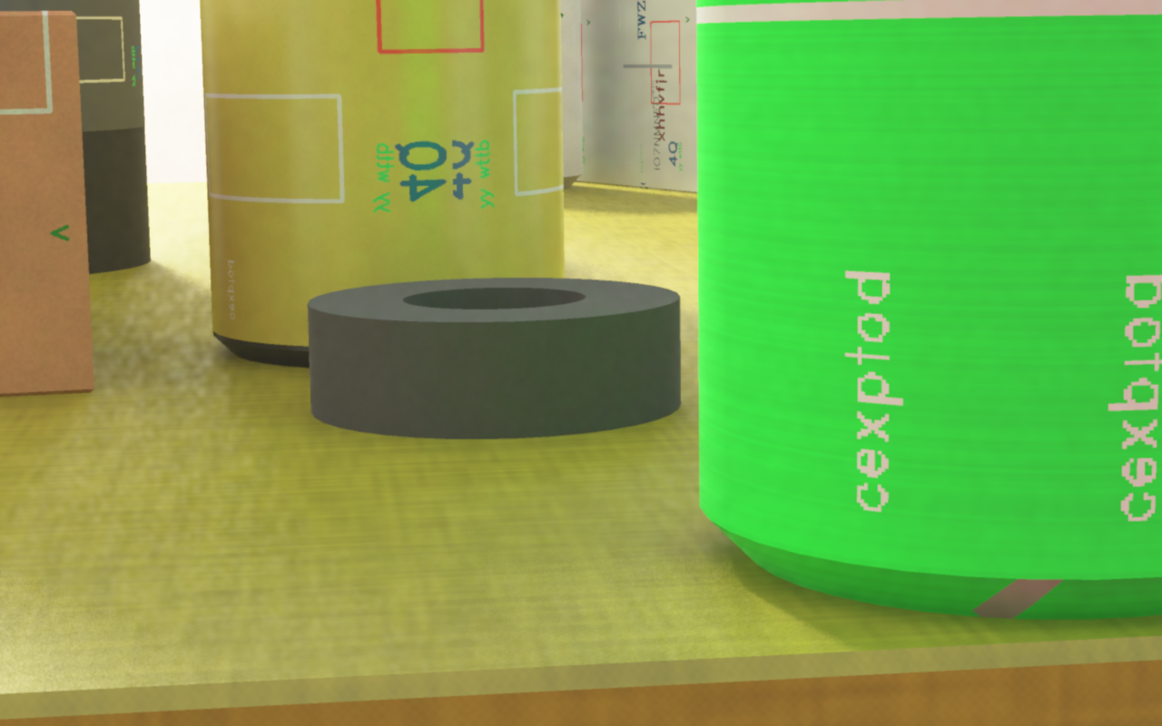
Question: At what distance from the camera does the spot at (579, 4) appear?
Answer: ~36.1 in

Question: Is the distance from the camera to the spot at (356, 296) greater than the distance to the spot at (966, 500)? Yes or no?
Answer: Yes

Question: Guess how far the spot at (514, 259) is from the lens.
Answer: ~16.8 in

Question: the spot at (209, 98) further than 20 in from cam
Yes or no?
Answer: No

